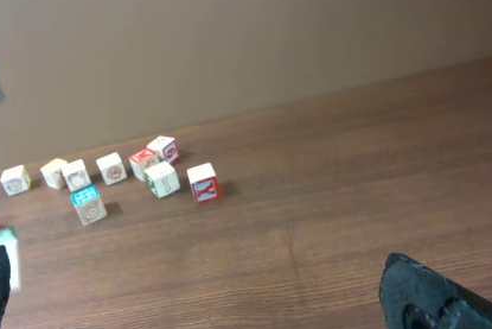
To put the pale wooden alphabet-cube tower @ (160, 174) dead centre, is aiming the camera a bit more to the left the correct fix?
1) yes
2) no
1)

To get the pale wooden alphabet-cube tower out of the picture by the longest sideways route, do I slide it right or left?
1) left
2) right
2)

